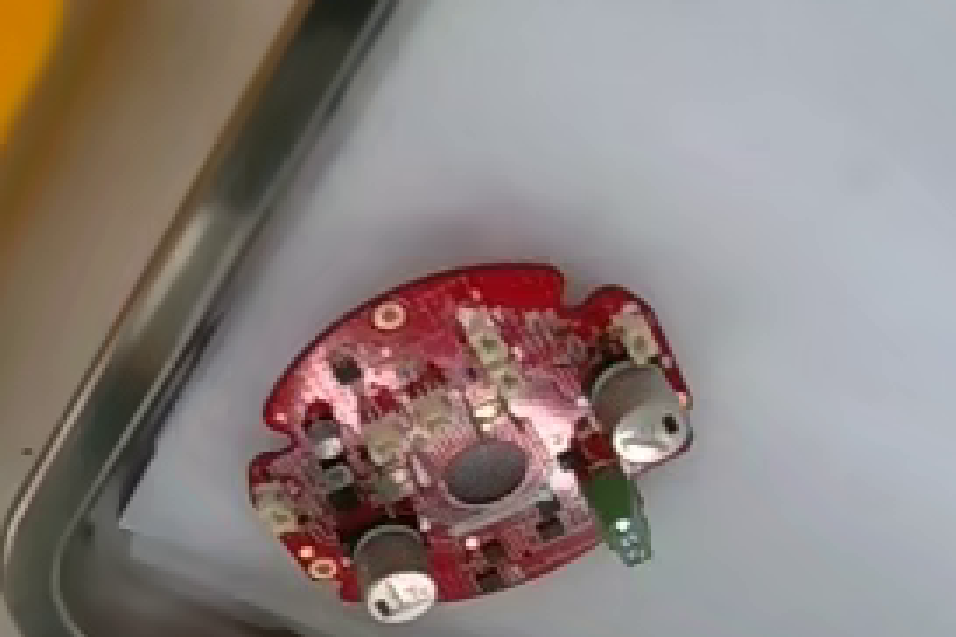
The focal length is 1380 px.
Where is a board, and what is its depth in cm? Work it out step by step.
Pixel: (460, 439)
Opposite edges: (251, 491), (685, 381)
Size in pixels = √((685 − 251)² + (491 − 381)²) = 448 px
Actual size ≈ 9.3 cm
Depth = focal length × actual size ÷ size in pixels = 1380 × 9.3 ÷ 448 = 28.6 cm
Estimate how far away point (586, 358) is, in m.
0.280
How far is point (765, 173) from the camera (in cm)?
27.5
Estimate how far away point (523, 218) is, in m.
0.274
